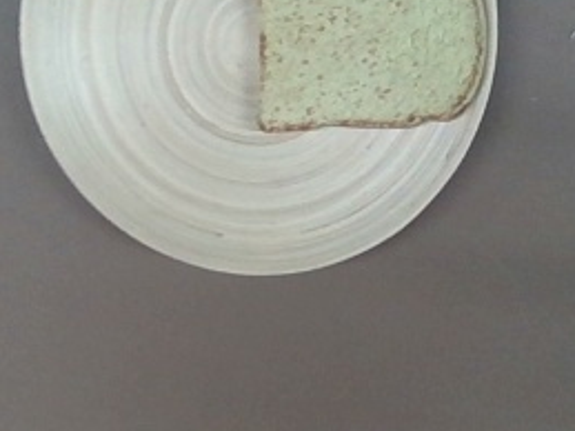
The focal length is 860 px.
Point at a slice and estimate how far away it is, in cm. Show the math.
Location: (371, 32)
Edge pixels: (260, 39), (485, 39)
Size in the image = 485 − 260 = 225 px
Physical size ≈ 14.1 cm
Distance from the camera = focal length × physical size ÷ size in the image = 860 × 14.1 ÷ 225 = 53.9 cm
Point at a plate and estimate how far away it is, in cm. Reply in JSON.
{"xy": [138, 29], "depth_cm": 56.2}
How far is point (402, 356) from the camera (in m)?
0.64
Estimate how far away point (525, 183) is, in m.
0.61
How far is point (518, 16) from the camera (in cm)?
58.5
